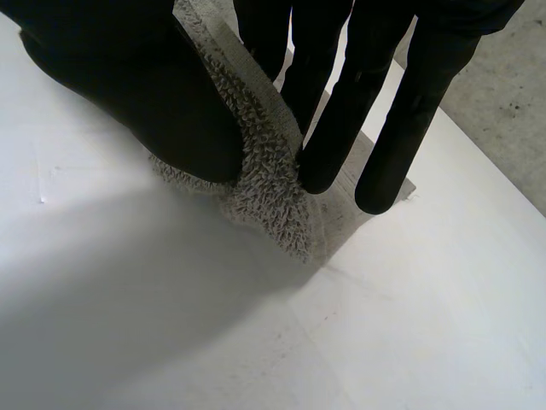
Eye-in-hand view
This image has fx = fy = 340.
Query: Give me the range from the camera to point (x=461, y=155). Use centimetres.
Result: roughly 48.7 cm
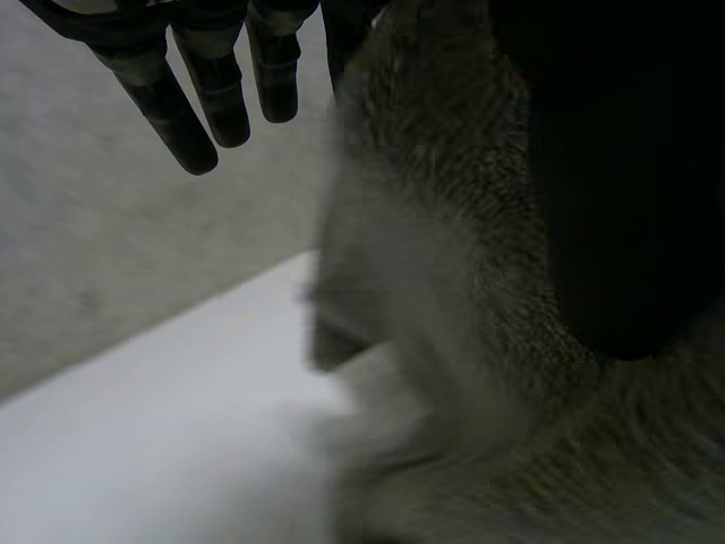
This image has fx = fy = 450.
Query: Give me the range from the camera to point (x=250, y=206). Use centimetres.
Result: roughly 74.4 cm
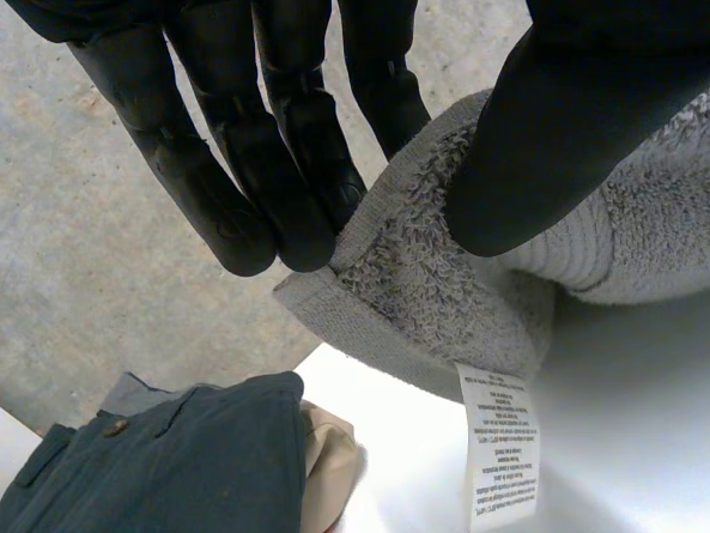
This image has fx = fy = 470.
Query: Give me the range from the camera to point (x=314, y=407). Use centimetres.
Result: roughly 36.9 cm
